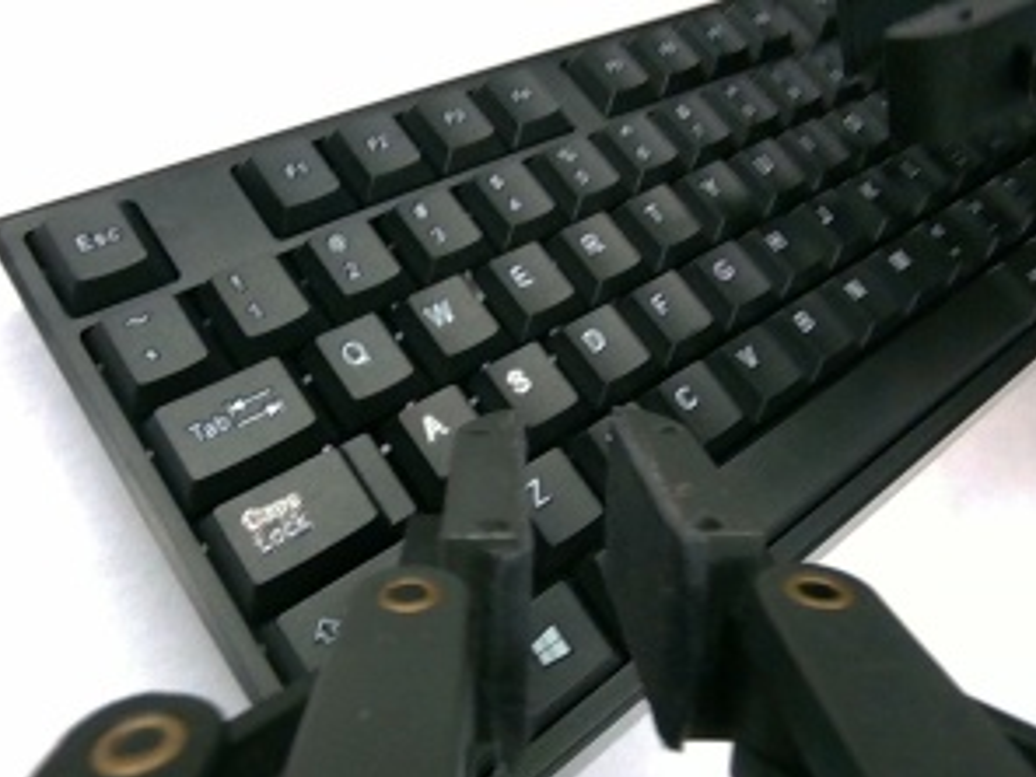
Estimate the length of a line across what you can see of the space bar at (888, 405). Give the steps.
Real size ≈ 1.6 cm
Edges: (859, 366), (905, 428)
Apparent size = √((905 - 859)² + (428 - 366)²) = 77 px
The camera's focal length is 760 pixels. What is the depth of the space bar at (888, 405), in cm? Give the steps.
Depth = focal length · real size / apparent size = 760 · 1.6 / 77 = 15.8 cm
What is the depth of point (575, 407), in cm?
14.0
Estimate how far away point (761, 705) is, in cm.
6.9
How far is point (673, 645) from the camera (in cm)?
7.6
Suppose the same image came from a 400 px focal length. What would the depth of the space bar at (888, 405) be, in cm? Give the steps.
Depth = focal length · real size / apparent size = 400 · 1.6 / 77 = 8.3 cm
